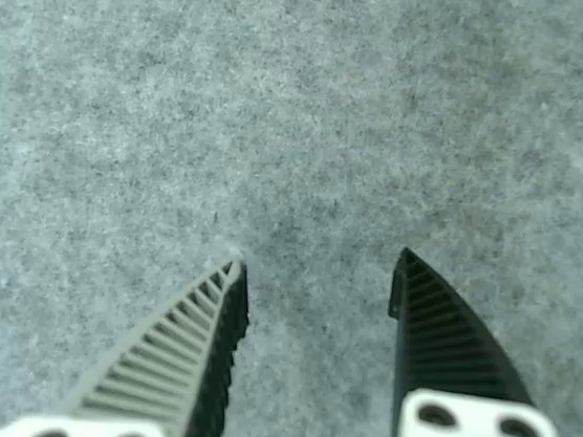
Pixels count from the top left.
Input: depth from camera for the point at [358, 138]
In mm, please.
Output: 165mm or so.
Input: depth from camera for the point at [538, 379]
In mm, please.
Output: 158mm or so.
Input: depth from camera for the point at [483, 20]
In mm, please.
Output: 170mm or so.
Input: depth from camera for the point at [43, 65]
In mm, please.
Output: 168mm or so.
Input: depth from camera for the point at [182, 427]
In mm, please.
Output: 79mm or so.
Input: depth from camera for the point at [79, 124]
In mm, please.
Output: 165mm or so.
